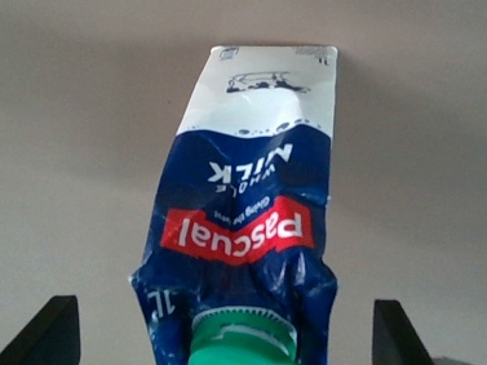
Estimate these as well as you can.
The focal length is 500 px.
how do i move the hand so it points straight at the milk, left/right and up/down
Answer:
0.6 cm to the right; 3.4 cm up
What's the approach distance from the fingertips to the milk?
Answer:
0.8 cm
